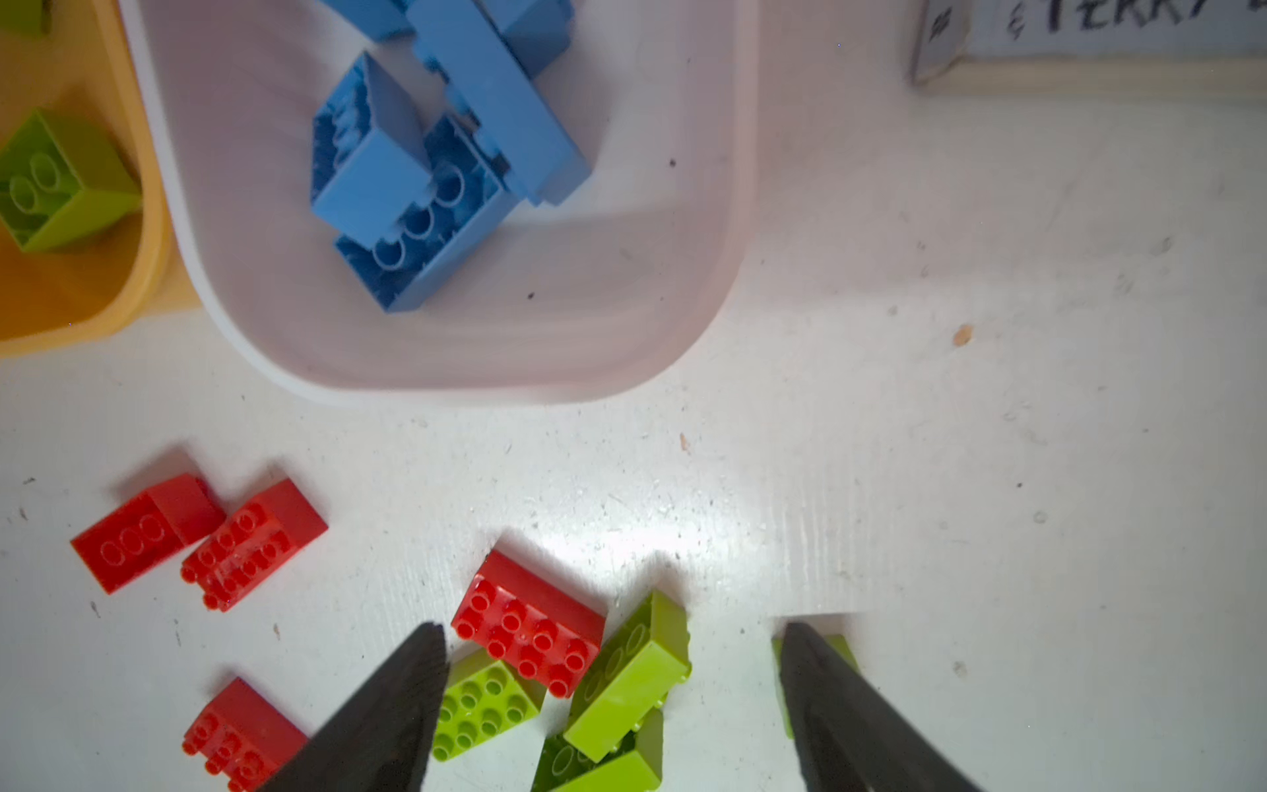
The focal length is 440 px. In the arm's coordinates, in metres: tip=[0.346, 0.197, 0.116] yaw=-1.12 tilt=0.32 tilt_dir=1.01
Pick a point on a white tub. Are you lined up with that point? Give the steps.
White tub: at (591, 290)
Spot straight below the gripper: (645, 468)
Gap right in the image ≈ -0.021 m
Gap up in the image ≈ 0.071 m
Image right, in the arm's axes = (cos(yaw), sin(yaw)) = (cos(-1.12), sin(-1.12)) = (0.436, -0.900)
Image up, in the arm's axes = (-sin(yaw), cos(yaw)) = (0.900, 0.436)
Move = gap right × image right + gap up × image up = -0.021 × (0.436, -0.900) + 0.071 × (0.900, 0.436) = (0.055, 0.050) m
Goal = tip + move = (0.346, 0.197) + (0.055, 0.050) = (0.401, 0.247) m
Length of the move = √(0.055² + 0.050²) = 0.074 m
Lined up (within 0.02 m)? 0.074 ≥ 0.02, so no
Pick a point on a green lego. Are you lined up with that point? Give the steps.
Green lego: at (640, 666)
Spot straight below the gripper: (645, 468)
Gap right in the image ≈ 0.002 m
Gap up in the image ≈ -0.069 m
Image right, in the arm's axes = (cos(yaw), sin(yaw)) = (cos(-1.12), sin(-1.12)) = (0.436, -0.900)
Image up, in the arm's axes = (-sin(yaw), cos(yaw)) = (0.900, 0.436)
Move = gap right × image right + gap up × image up = 0.002 × (0.436, -0.900) + (-0.069) × (0.900, 0.436) = (-0.061, -0.032) m
Goal = tip + move = (0.346, 0.197) + (-0.061, -0.032) = (0.285, 0.165) m
Length of the move = √((-0.061)² + (-0.032)²) = 0.069 m
Lined up (within 0.02 m)? 0.069 ≥ 0.02, so no
